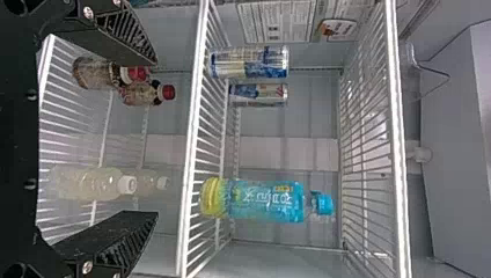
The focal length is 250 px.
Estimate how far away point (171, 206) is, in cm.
70.1
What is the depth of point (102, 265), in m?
0.124
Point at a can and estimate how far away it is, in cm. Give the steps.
Position in the image: (248, 95)
Edge pixels: (229, 95), (287, 95)
Size in pixels = 287 - 229 = 58 px
True size ≈ 12.6 cm
Depth = focal length × true size / size in pixels = 250 × 12.6 / 58 = 54.3 cm
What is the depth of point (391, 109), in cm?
32.8
